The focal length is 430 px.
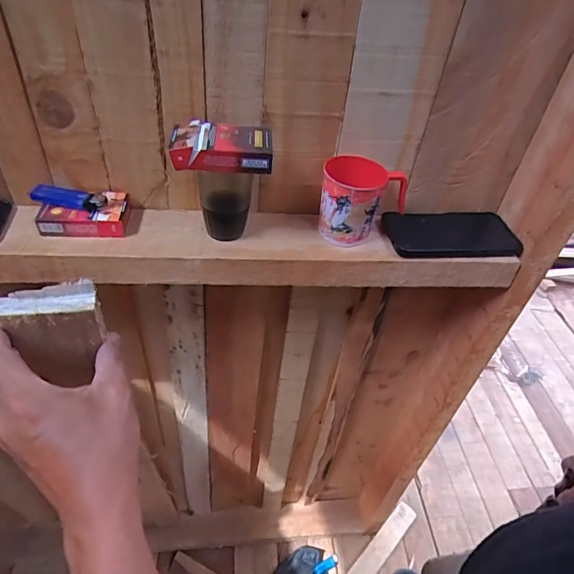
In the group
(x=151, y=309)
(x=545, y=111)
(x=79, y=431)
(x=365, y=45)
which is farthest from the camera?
(x=151, y=309)

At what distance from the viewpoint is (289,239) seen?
0.511m

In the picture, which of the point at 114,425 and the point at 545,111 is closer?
the point at 114,425

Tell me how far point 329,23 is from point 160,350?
1.721 ft

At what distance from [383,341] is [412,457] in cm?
31.0

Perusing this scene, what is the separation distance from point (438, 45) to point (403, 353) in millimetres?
507

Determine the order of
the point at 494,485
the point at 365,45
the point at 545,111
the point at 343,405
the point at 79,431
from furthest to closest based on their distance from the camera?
the point at 494,485, the point at 343,405, the point at 545,111, the point at 365,45, the point at 79,431

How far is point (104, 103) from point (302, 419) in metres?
0.700

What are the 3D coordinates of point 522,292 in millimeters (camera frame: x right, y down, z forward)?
(306, 8, 562)

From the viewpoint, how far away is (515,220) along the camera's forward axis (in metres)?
0.531

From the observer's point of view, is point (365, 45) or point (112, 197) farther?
point (112, 197)

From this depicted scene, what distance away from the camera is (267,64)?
0.431 meters

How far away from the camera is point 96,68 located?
42.0cm

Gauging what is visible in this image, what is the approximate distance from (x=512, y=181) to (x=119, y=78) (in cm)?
46.6

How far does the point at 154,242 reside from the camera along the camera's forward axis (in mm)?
486

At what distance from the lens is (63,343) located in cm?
31.0

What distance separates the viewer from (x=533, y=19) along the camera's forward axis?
0.450 m

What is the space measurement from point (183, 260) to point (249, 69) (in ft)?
0.684

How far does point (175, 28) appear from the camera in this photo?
1.324ft

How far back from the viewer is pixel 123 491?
26.5 cm

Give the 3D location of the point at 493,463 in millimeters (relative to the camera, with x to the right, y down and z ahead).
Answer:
(658, 563, 1383)

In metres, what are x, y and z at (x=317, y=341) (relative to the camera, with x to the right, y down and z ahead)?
(0.054, 0.095, 0.759)

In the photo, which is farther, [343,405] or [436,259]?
[343,405]
